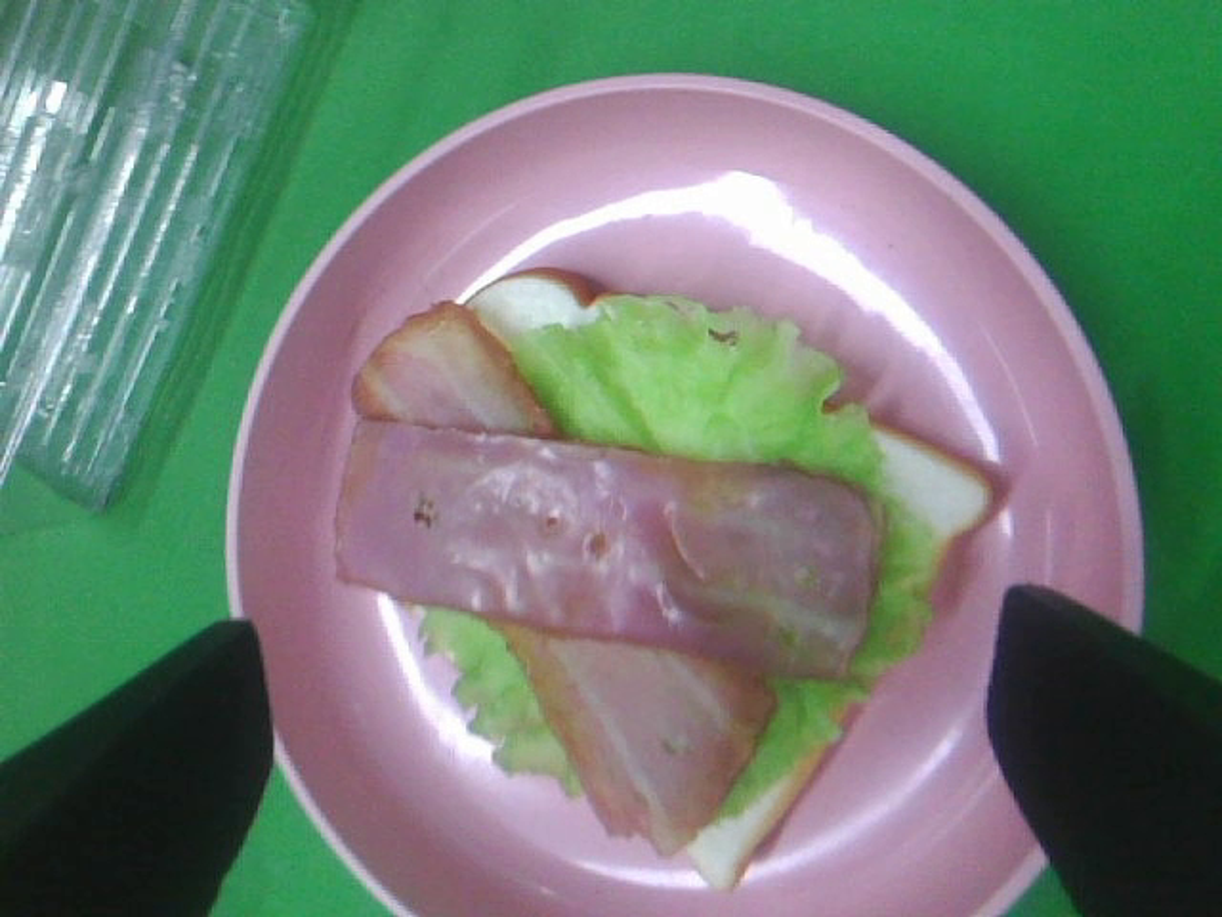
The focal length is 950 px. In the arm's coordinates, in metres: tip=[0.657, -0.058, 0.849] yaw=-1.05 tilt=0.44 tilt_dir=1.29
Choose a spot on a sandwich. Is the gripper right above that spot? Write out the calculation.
Sandwich: pixel (631, 575)
Where the gripper would land: (726, 557)
Offset right in the picture ≈ -0.020 m
Offset up in the picture ≈ -0.005 m
Picture right, in the arm's axes = (cos(yaw), sin(yaw)) = (cos(-1.05), sin(-1.05)) = (0.498, -0.867)
Picture up, in the arm's axes = (-sin(yaw), cos(yaw)) = (0.867, 0.498)
Move = offset right × picture right + offset up × picture up = -0.020 × (0.498, -0.867) + (-0.005) × (0.867, 0.498) = (-0.014, 0.015) m
New position = tip + move = (0.657, -0.058) + (-0.014, 0.015) = (0.643, -0.043) m
Length of the move = √((-0.014)² + 0.015²) = 0.021 m
Lined up (within 0.02 m)? 0.021 ≥ 0.02, so no
